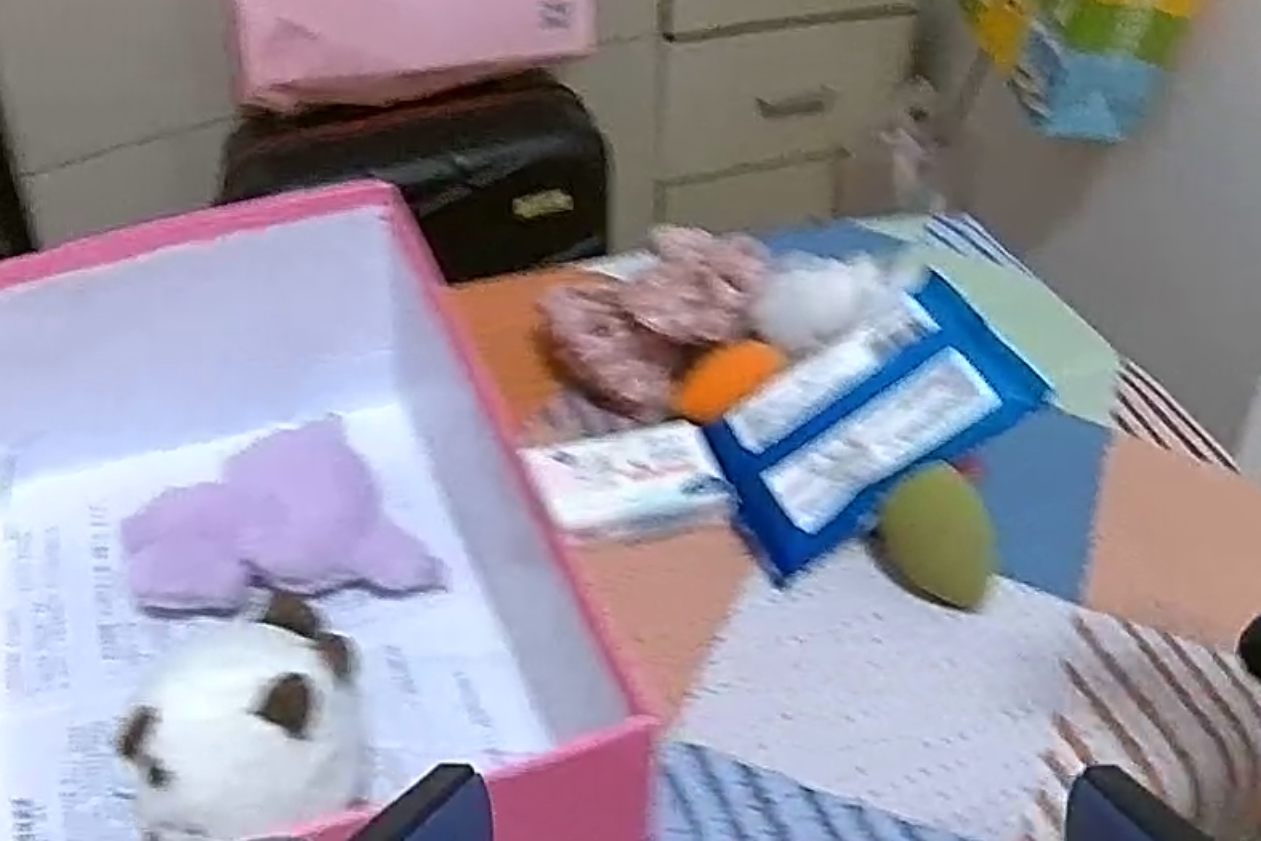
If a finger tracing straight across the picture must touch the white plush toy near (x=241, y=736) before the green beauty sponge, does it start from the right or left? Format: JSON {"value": "left"}
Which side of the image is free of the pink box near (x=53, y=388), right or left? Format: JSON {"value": "right"}
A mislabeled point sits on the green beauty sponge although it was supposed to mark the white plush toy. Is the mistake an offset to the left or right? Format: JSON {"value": "right"}
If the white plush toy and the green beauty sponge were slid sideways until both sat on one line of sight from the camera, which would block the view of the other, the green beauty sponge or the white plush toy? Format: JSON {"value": "the white plush toy"}
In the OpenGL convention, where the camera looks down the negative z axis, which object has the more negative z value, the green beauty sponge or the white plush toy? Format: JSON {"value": "the green beauty sponge"}
